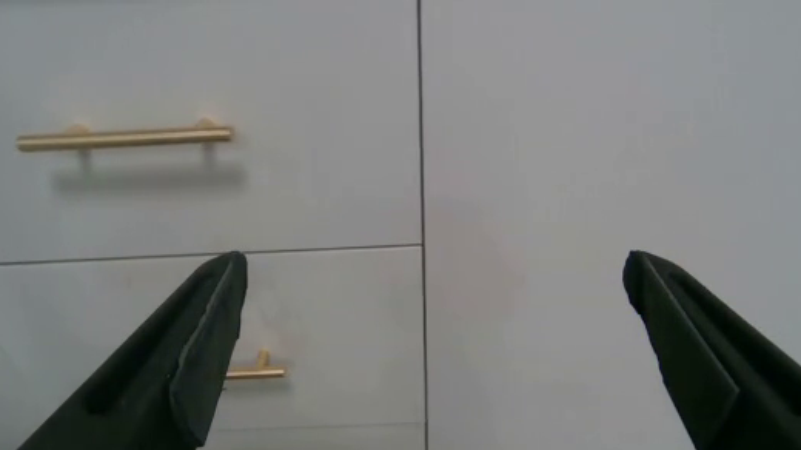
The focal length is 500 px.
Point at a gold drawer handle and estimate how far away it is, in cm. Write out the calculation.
Pixel: (76, 139)
Edge pixels: (16, 140), (232, 130)
Apparent size = √((232 - 16)² + (140 - 130)²) = 216 px
Real size ≈ 14.4 cm
Distance = focal length × real size / apparent size = 500 × 14.4 / 216 = 33.3 cm
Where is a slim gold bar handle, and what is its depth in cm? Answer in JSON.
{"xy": [265, 370], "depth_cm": 46.8}
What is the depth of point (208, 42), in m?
0.322
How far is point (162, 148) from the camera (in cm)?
36.3
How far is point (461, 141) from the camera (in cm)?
36.7
